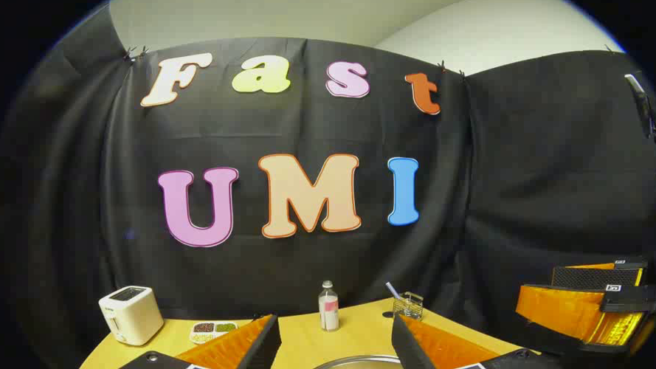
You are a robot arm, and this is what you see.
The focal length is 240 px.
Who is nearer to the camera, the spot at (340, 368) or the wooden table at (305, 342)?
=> The spot at (340, 368)
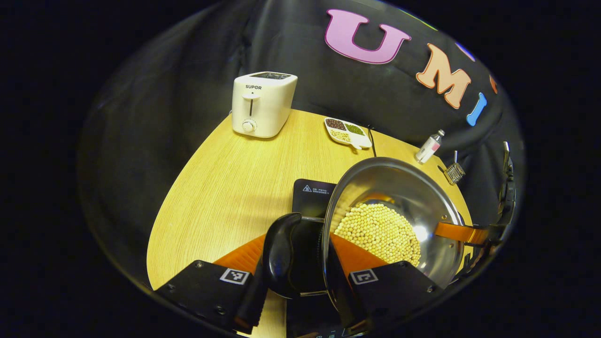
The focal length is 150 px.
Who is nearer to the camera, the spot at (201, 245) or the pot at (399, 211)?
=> The spot at (201, 245)
